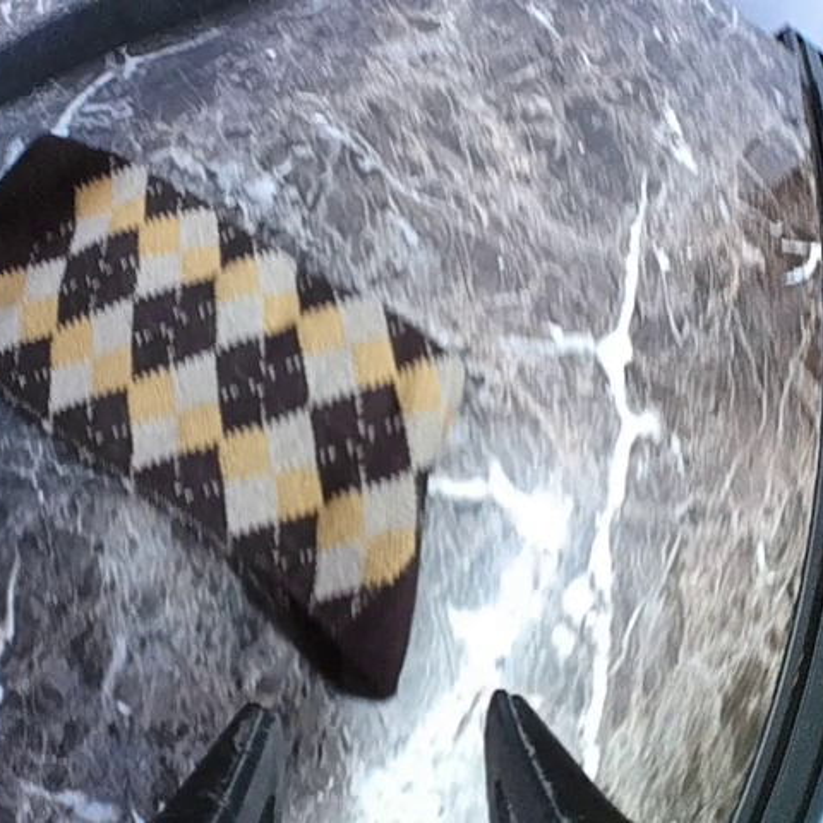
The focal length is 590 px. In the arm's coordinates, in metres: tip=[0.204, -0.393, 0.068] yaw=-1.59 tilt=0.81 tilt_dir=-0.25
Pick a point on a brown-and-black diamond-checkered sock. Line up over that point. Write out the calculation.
Brown-and-black diamond-checkered sock: at (270, 403)
Where the gripper would land: (335, 690)
Error right in the picture ≈ -0.018 m
Error up in the picture ≈ 0.072 m
Picture right, in the arm's axes = (cos(yaw), sin(yaw)) = (cos(-1.59), sin(-1.59)) = (-0.019, -1.000)
Picture up, in the arm's axes = (-sin(yaw), cos(yaw)) = (1.000, -0.019)
Move = error right * picture right + error up * picture up = -0.018 * (-0.019, -1.000) + 0.072 * (1.000, -0.019) = (0.072, 0.017) m
Goal = tip + move = (0.204, -0.393) + (0.072, 0.017) = (0.276, -0.376) m
Length of the move = sqrt(0.072^2 + 0.017^2) = 0.074 m
Lined up already (within 0.02 m)? 0.074 >= 0.02, so no
